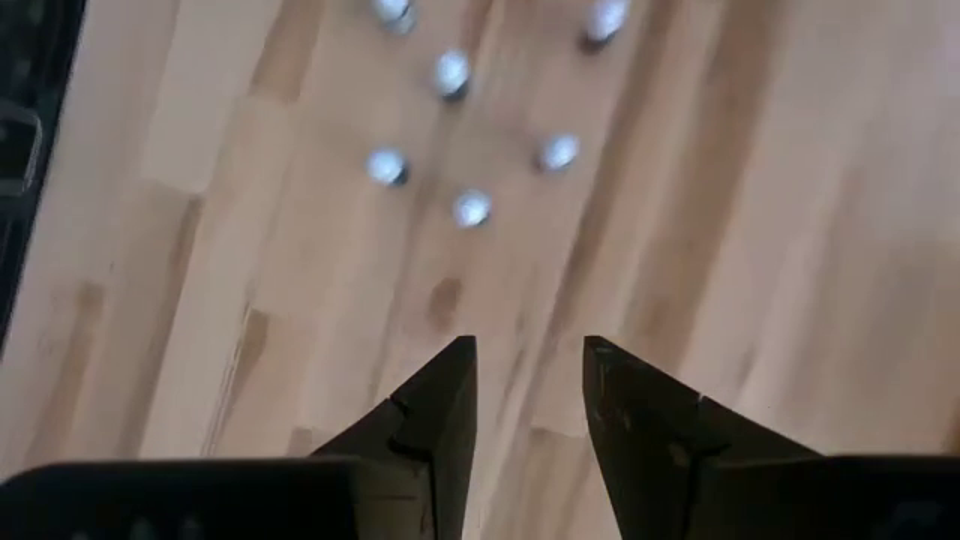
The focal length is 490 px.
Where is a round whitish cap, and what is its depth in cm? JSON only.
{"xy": [452, 75], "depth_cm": 25.1}
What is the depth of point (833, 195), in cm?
29.7
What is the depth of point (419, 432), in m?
0.064
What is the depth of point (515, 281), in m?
0.297
